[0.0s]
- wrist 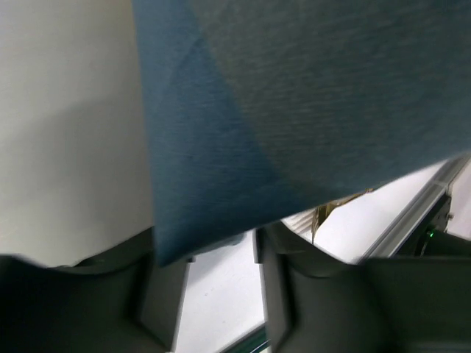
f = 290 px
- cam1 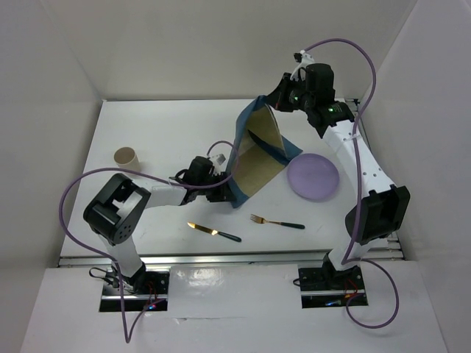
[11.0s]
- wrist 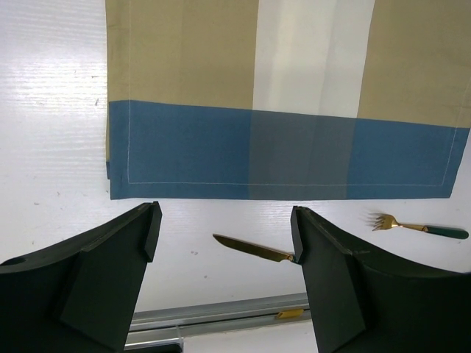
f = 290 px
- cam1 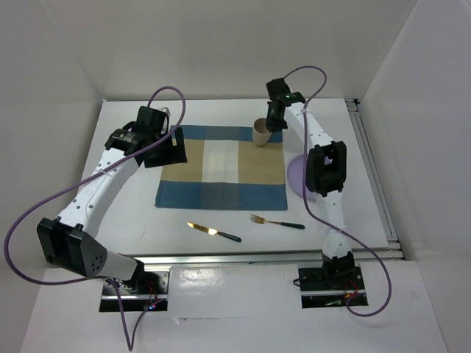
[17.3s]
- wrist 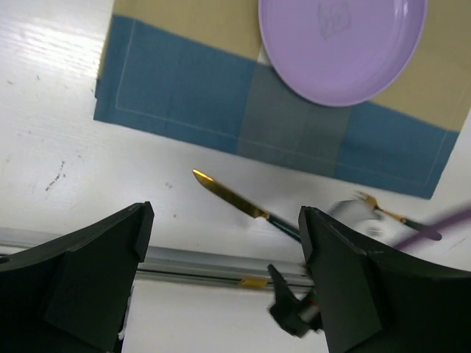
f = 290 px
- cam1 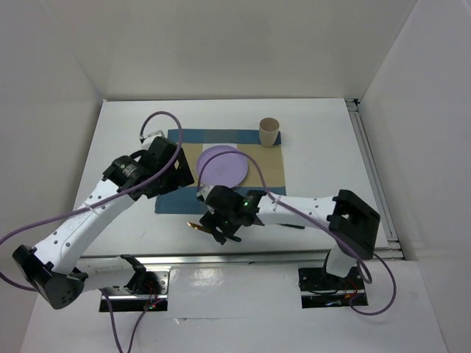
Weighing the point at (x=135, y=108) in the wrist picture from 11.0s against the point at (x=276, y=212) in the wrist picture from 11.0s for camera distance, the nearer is the point at (x=135, y=108) in the wrist picture from 11.0s.
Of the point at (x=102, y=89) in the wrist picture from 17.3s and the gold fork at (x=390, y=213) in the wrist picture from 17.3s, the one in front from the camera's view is the point at (x=102, y=89) in the wrist picture from 17.3s.
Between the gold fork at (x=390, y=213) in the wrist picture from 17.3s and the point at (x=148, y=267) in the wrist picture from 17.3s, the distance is 35.3 cm.
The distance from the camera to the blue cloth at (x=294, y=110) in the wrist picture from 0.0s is 7.6 cm.
